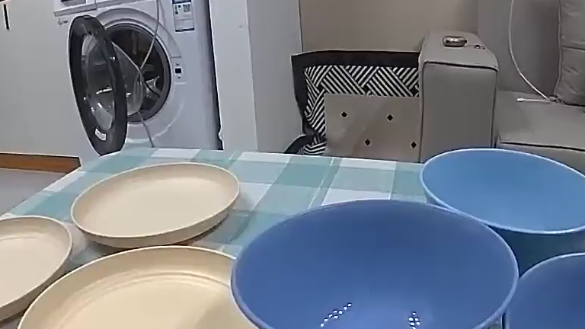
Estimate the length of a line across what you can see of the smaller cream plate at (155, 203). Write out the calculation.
Actual size: about 19.8 cm
Opposite edges: (71, 212), (237, 197)
Apparent size = sqrt((237 - 71)^2 + (212 - 197)^2) = 167 px
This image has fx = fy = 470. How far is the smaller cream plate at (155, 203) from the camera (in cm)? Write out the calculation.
Distance = focal length * actual size / apparent size = 470 * 19.8 / 167 = 55.7 cm
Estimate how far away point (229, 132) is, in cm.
153.7
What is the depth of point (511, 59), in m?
1.388
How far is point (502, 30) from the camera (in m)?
1.363
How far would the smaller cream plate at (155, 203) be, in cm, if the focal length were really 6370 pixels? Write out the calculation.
Distance = focal length * actual size / apparent size = 6370 * 19.8 / 167 = 755.2 cm
